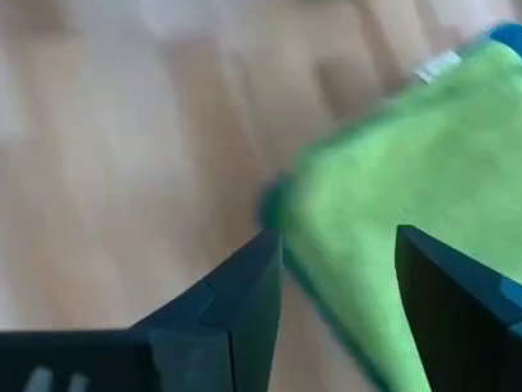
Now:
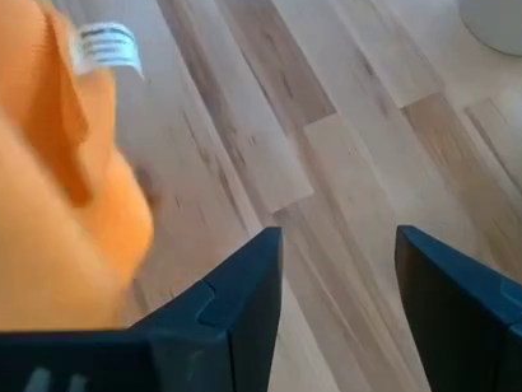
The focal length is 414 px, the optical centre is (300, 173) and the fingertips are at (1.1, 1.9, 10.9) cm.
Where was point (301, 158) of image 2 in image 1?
[11, 80]
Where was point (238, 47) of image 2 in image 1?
out of view
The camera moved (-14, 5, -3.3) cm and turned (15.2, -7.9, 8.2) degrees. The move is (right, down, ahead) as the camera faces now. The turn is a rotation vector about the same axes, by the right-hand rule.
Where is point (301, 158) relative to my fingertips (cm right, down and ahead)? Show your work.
Same point in image 1: (11, 80)
Lens distortion: small
With the camera's turn undone = (11, 80) rotated by (-15.2, 7.9, -8.2) degrees = (90, 228)
Parallax in x = 90 − 301 = -211 px
Pixels from centre = 90 − 300 = -210 px
Depth = (focal length × move right − pixels from centre × move ahead) / parallax = (414 × (-14) − (-210) × (-3.3)) / (-211) = (-5796 − 693) / (-211) = -6489 / (-211) = 30.8 cm
Right of the camera = (x − centre x) × depth / focal length = (301 − 300) × 30.8 / 414 = 0.1 cm
Down from the camera = (y − centre y) × depth / focal length = (158 − 173) × 30.8 / 414 = -1.1 cm
From the fingertips = (right, down, depth) − fingertips = (0.1, -1.1, 30.8) − (1.1, 1.9, 10.9) = (-1.0, -3.0, 19.9) cm
Between the fingers? no
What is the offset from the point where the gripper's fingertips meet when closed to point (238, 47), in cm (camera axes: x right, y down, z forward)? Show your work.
Same point in image 1: out of view, so can't triangulate
Depth by eye ≈ 33.7 cm
Right of the camera = (x − centre x) × depth / focal length = (238 − 300) × 33.7 / 414 = -5.0 cm
Down from the camera = (y − centre y) × depth / focal length = (47 − 173) × 33.7 / 414 = -10.3 cm
From the fingertips = (right, down, depth) − fingertips = (-5.0, -10.3, 33.7) − (1.1, 1.9, 10.9) = (-6.1, -12.2, 22.8) cm
Between the fingers? no
